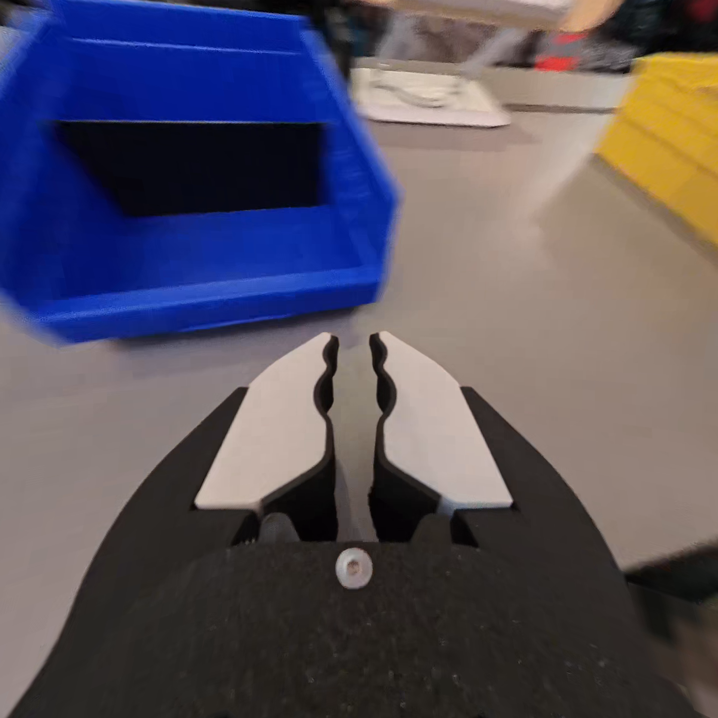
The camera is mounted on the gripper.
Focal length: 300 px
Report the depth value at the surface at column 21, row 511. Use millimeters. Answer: 164 millimeters from the camera.
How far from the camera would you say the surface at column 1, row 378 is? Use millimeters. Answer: Roughly 199 millimeters from the viewpoint.
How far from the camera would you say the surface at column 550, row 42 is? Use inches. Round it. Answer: About 115 inches from the camera.
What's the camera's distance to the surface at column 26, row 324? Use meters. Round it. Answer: The camera is 0.22 meters from the surface at column 26, row 324.
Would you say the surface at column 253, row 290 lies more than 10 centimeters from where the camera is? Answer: Yes
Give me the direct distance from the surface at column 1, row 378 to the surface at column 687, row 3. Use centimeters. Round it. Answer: Somewhere around 349 centimeters.
